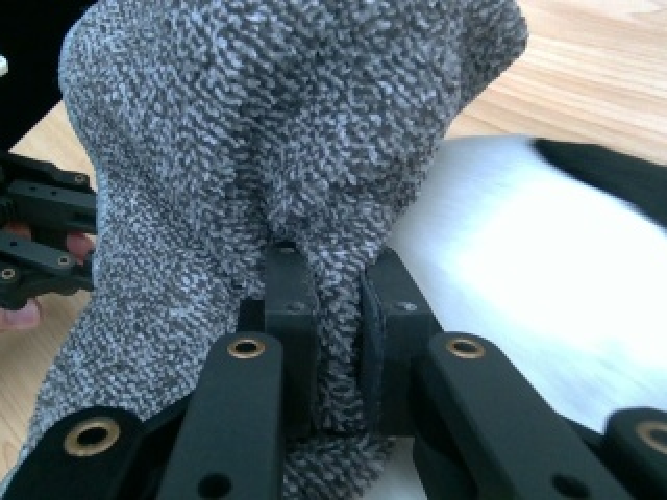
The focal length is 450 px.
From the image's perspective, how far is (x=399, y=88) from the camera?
0.086 metres

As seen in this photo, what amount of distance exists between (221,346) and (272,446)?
22mm

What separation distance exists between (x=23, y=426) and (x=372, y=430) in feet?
0.921

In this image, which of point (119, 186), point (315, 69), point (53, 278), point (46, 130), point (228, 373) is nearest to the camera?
point (228, 373)

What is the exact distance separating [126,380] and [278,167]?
0.061m

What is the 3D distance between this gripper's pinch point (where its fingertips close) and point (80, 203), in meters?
0.165

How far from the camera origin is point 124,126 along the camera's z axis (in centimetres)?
9.6

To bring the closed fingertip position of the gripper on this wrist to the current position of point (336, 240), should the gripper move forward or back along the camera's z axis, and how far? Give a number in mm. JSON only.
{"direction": "back", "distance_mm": 20}

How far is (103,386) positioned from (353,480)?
0.199ft

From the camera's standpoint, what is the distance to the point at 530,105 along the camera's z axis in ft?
0.929

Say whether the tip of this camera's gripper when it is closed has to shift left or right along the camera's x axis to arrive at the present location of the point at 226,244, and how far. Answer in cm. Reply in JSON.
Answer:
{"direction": "left", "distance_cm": 2.1}

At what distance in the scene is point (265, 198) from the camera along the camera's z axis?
0.311 feet

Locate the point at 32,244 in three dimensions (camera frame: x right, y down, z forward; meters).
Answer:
(-0.133, -0.002, 0.187)

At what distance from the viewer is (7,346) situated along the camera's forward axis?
29.9 cm

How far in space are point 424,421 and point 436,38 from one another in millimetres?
69

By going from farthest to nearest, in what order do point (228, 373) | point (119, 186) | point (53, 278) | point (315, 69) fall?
point (53, 278)
point (119, 186)
point (315, 69)
point (228, 373)

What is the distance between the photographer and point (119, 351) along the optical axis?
0.106 metres

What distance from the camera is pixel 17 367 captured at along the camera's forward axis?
28.7cm

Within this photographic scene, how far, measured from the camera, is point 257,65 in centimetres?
8.1

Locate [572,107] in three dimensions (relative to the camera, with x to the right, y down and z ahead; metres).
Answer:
(0.137, -0.083, 0.275)

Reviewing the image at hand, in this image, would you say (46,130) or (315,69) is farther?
(46,130)

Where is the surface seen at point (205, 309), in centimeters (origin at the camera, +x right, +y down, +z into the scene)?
(-3.0, 1.4, 10.2)

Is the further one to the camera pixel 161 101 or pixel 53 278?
pixel 53 278

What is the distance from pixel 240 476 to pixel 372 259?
5.4cm

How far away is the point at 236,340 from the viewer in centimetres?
7.1

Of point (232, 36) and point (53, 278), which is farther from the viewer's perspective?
point (53, 278)

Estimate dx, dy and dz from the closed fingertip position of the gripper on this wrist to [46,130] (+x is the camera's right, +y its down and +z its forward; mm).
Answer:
(-275, -123, 299)
